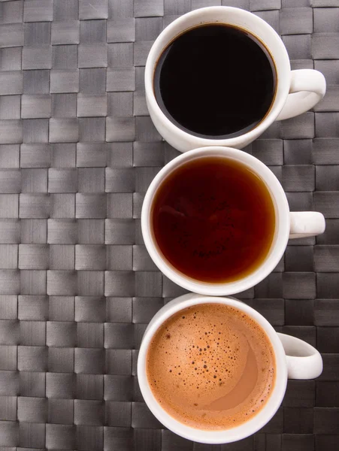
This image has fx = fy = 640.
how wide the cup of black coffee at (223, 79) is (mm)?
roughly 81mm

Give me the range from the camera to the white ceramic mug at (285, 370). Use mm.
Its depth is about 358mm.

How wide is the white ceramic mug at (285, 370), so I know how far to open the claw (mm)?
Something like 81mm.

